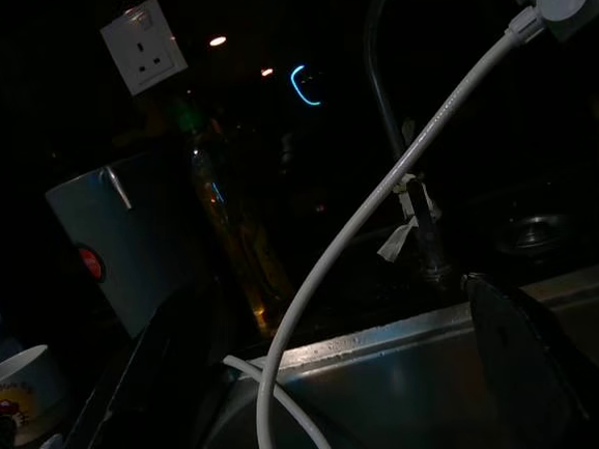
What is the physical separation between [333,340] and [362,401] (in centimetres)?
6.8

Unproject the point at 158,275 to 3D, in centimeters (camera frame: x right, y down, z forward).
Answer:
(-14.7, 5.3, 44.3)

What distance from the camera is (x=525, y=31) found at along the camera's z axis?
0.998 feet

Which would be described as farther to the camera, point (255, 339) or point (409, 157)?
point (255, 339)

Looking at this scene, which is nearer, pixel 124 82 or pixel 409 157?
pixel 409 157

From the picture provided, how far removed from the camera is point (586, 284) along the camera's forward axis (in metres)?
0.376

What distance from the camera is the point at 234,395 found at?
1.493 feet

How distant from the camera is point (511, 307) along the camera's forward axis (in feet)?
0.271

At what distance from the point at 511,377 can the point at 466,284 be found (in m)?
0.029

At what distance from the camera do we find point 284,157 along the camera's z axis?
0.519 metres

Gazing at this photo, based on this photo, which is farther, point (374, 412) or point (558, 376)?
point (374, 412)

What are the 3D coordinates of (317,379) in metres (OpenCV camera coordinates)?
(0.019, 0.161, 0.438)

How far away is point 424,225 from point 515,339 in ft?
1.128

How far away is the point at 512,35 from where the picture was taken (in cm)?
30.7

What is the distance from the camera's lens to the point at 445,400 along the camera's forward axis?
1.333ft

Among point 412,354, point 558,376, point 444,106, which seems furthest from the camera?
point 412,354

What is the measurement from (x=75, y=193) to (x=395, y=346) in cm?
35.0

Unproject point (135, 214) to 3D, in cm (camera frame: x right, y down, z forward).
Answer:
(-16.5, -1.1, 42.6)

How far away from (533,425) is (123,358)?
7.2 centimetres

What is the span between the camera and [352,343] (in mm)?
441

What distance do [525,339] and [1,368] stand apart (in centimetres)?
60.8

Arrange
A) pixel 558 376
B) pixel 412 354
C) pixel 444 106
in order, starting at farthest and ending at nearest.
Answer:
pixel 412 354
pixel 444 106
pixel 558 376

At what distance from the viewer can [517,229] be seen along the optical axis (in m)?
0.449
